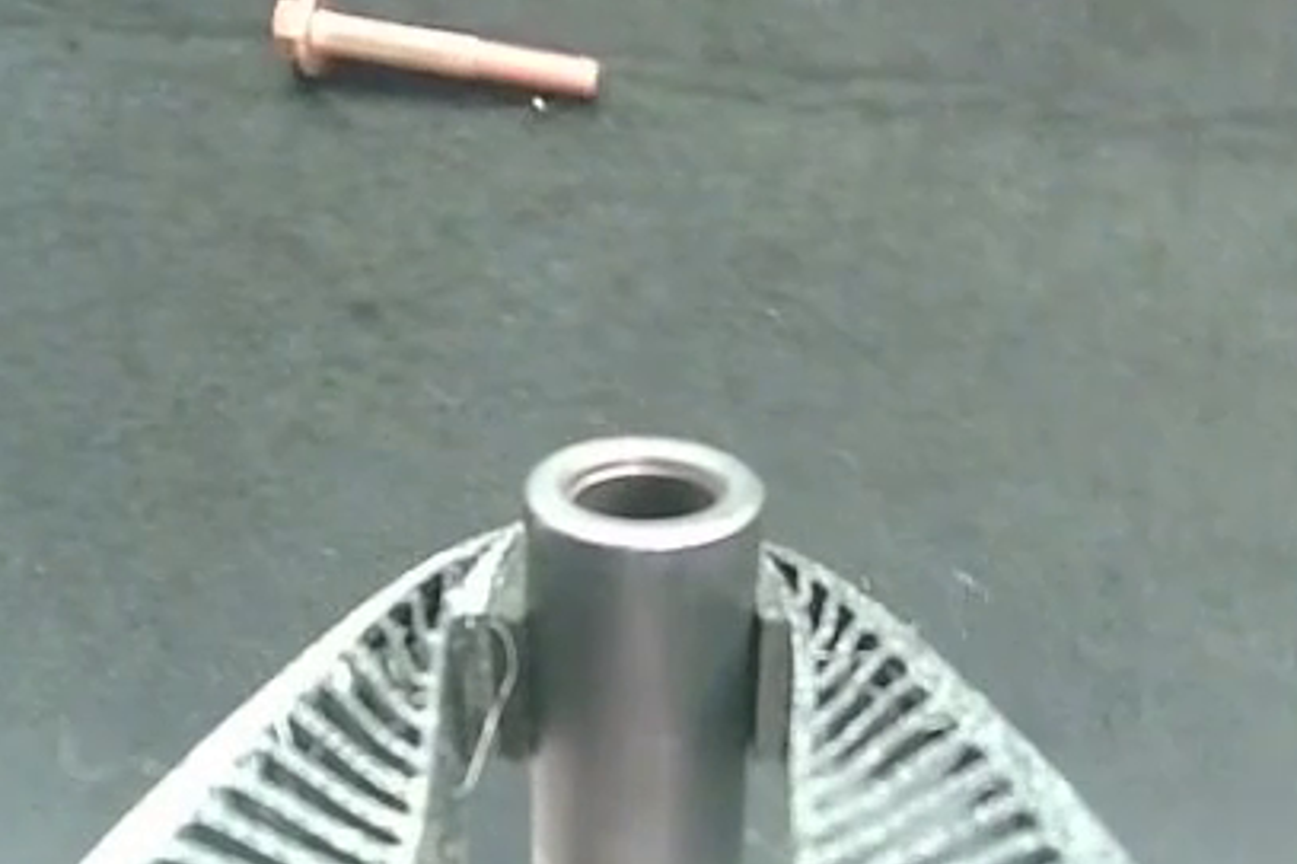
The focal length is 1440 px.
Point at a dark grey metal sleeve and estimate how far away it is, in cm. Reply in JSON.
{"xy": [645, 709], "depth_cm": 12.2}
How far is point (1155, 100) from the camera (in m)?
0.334
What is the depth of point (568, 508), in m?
0.121
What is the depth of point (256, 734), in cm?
9.9
